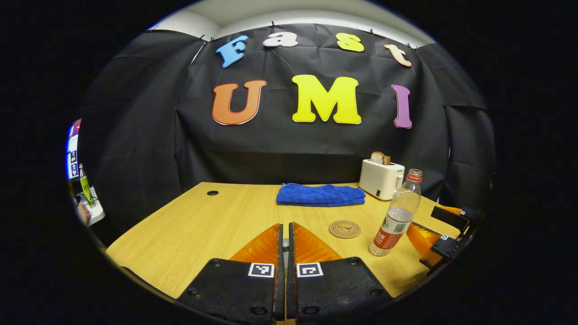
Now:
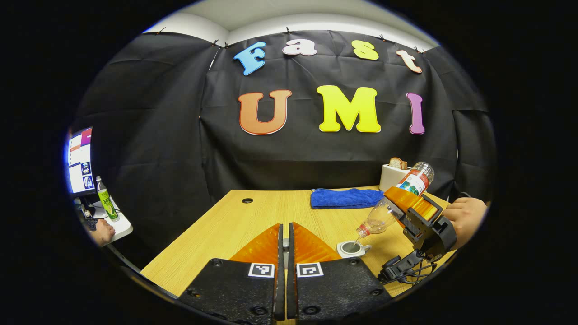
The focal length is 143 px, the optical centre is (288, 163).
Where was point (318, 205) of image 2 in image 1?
[283, 200]
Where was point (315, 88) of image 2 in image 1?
[291, 78]
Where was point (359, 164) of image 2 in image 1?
[336, 157]
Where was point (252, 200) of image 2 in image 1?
[217, 193]
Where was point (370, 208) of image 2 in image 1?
[344, 207]
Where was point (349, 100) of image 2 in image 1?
[327, 89]
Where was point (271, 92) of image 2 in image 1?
[246, 82]
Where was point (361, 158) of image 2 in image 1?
[338, 151]
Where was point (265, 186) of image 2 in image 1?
[235, 179]
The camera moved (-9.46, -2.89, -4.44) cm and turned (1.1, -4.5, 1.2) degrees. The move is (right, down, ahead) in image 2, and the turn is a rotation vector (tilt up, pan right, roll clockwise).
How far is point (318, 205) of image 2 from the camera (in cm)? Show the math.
Match in image 1: (283, 200)
Lens distortion: too large to triangulate
Estimated depth ≈ 53.3 cm
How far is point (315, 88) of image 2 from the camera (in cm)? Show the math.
Match in image 1: (291, 78)
Lens distortion: too large to triangulate
Estimated depth ≈ 68.5 cm
